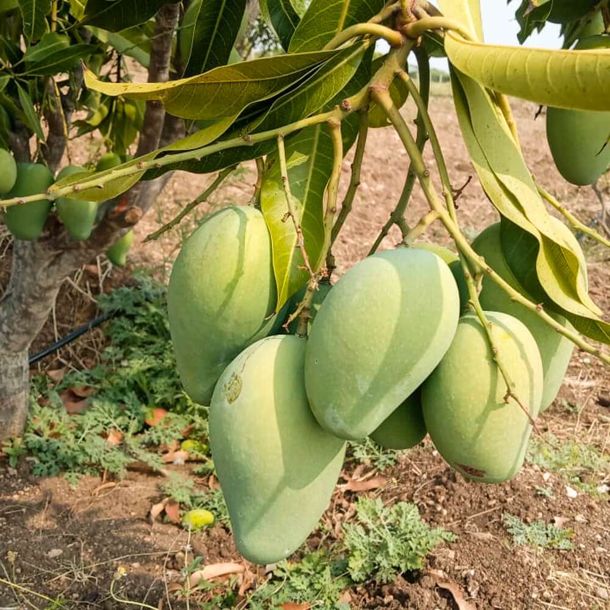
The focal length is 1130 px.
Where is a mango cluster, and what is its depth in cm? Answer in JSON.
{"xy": [348, 371], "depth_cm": 63.4}
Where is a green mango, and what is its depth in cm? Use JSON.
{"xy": [271, 450], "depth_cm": 65.9}
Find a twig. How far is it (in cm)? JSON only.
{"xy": [292, 204], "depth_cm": 68.3}
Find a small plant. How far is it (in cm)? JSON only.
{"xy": [388, 540], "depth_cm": 149.1}
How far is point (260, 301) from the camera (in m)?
0.72
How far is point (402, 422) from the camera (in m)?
0.72
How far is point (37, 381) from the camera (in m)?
2.03
